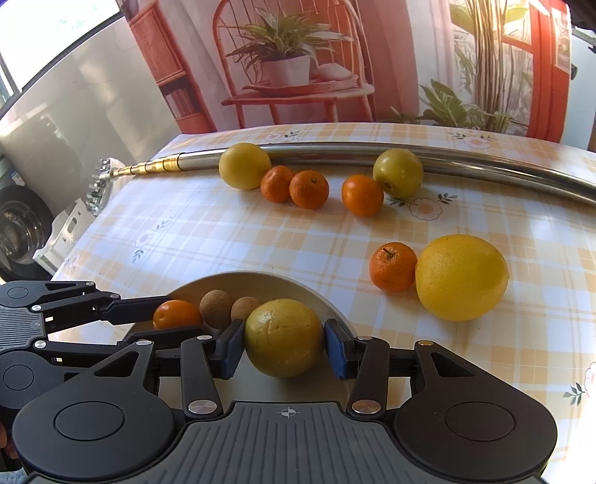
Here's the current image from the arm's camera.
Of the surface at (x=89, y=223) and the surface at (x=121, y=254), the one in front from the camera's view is the surface at (x=121, y=254).
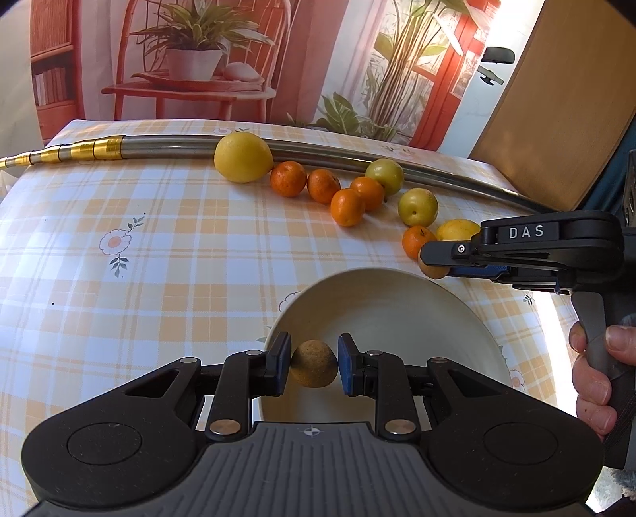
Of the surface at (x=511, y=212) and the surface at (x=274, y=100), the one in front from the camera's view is the surface at (x=511, y=212).
